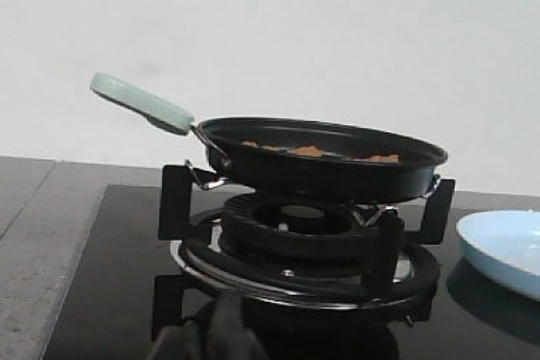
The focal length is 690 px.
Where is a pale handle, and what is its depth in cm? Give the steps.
Pixel: (142, 101)
Opposite edges: (93, 79), (191, 128)
Size in the image = √((191 − 93)² + (128 − 79)²) = 110 px
Physical size ≈ 6.3 cm
Distance from the camera = focal length × physical size / size in the image = 690 × 6.3 / 110 = 39.5 cm
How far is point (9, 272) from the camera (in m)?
0.438
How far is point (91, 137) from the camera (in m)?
0.736
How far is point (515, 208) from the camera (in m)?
0.721
